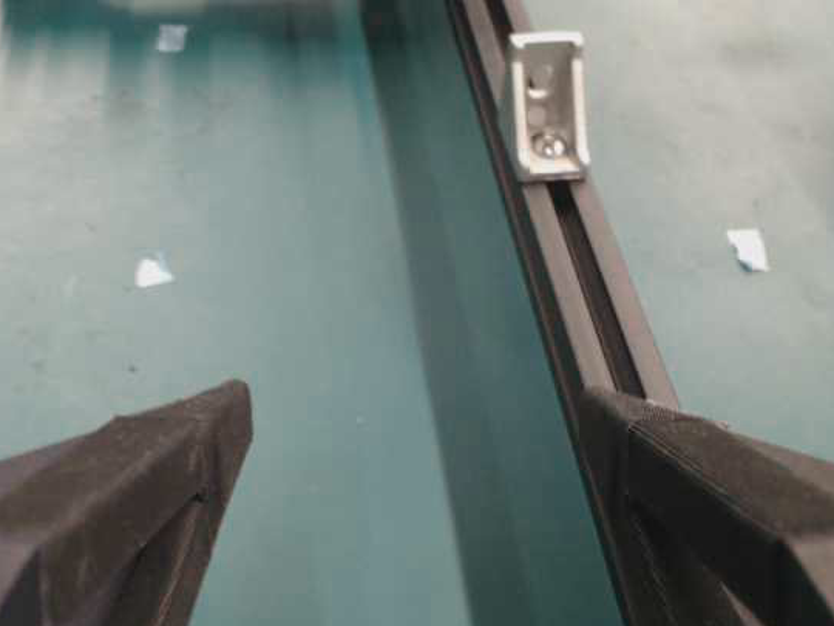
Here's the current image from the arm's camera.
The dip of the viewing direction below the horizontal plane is 46 deg.
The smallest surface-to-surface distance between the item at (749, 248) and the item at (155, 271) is 17 cm.
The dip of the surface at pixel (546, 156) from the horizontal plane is 5 deg.
